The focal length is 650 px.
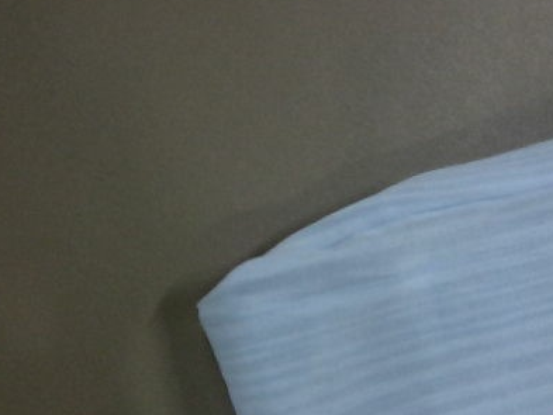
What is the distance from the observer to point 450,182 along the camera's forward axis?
0.169m

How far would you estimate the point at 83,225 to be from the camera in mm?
151

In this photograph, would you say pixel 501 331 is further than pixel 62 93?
Yes

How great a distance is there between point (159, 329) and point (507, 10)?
129 millimetres

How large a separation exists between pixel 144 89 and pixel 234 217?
0.122ft

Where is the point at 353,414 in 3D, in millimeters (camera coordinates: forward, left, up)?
(160, -19, -51)

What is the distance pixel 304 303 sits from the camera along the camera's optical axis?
158mm

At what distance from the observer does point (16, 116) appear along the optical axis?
0.149 m

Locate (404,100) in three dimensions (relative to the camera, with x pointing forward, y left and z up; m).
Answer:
(0.177, -0.034, 0.028)

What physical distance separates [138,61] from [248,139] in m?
0.032

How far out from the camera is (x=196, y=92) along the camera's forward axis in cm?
16.1

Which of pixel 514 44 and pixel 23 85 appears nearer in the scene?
pixel 23 85

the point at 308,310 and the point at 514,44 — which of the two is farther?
the point at 514,44

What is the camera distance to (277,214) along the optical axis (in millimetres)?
165

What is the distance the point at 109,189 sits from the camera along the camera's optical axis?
0.153 metres

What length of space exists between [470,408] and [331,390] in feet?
0.126

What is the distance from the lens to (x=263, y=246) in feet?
0.535

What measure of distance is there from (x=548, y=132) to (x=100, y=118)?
123 millimetres

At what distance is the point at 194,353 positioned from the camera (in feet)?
0.515

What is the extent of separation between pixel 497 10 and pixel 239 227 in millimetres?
95

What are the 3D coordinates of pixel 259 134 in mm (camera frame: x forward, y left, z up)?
(165, 4, 18)
